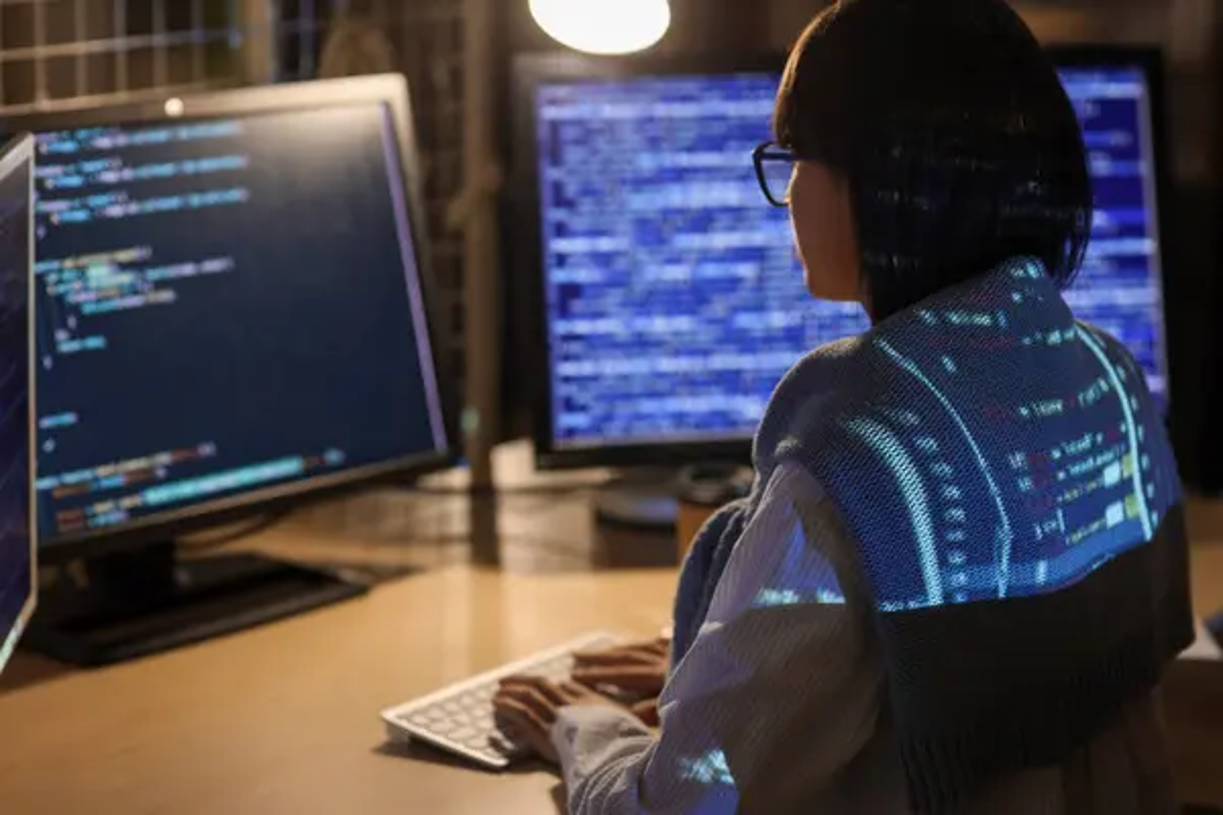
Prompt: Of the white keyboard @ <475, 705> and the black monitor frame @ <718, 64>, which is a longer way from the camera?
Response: the black monitor frame

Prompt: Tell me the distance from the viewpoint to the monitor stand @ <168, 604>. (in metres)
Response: 2.19m

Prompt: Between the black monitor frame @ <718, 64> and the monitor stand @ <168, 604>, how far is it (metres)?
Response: 0.65m

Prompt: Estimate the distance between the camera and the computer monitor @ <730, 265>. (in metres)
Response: 2.38m

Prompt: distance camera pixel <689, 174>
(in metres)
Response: 2.37m

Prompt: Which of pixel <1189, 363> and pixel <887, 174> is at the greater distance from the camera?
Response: pixel <1189, 363>

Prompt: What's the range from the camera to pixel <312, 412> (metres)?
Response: 2.24m

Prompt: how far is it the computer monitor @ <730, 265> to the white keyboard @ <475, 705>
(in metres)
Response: 0.56m

